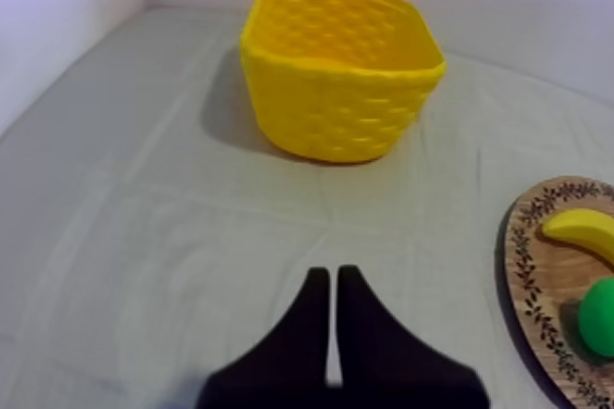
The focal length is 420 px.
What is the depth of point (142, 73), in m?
0.517
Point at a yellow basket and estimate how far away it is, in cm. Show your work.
Position in the image: (321, 103)
Endpoints: (247, 81), (438, 81)
Span in pixels = 438 − 247 = 191 px
Actual span ≈ 17.4 cm
Distance = focal length × actual span / span in pixels = 420 × 17.4 / 191 = 38.3 cm
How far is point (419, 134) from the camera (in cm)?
50.6
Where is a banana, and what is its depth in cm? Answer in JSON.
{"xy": [582, 227], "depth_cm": 37.2}
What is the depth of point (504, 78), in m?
0.656
